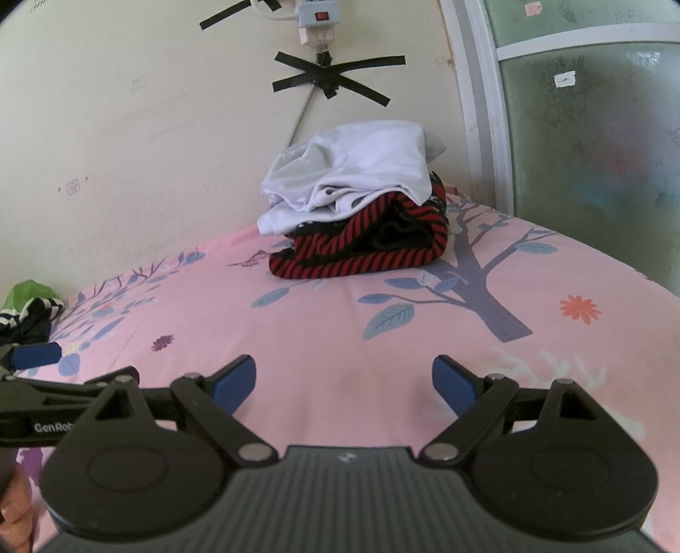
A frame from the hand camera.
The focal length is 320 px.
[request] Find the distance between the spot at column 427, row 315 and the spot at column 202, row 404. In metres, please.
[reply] roughly 0.175 m
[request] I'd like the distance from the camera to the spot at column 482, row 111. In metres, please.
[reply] About 0.464 m.
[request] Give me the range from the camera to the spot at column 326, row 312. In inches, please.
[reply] 9.9 in.
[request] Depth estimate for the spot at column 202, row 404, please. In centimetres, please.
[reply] Maybe 7.2 cm.
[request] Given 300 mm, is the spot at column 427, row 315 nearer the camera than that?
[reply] yes
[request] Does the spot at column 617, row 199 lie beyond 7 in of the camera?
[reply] yes
